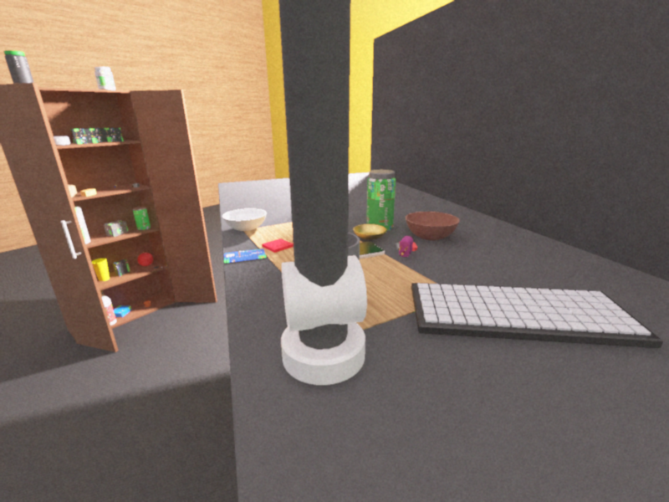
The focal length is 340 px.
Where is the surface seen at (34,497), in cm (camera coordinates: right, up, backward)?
(-92.7, -76.2, -105.7)

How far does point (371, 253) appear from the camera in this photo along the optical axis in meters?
0.72

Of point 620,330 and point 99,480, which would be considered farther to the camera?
point 99,480

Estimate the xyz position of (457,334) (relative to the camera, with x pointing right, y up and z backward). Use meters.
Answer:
(0.166, -0.113, -0.464)

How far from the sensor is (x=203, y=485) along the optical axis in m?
1.08

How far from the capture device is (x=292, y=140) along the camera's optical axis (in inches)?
12.09

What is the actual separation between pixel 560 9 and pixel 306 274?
2.732 ft

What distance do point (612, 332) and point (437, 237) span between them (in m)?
0.40

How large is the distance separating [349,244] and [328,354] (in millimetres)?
203

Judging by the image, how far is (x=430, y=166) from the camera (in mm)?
1258

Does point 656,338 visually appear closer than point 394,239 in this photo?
Yes

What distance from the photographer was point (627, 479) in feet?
0.93

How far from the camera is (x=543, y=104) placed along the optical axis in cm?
79.4

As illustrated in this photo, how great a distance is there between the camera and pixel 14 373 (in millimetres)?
1570

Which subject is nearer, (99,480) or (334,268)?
(334,268)

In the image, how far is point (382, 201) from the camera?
851 mm

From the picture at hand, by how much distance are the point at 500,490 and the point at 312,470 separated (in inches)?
6.11
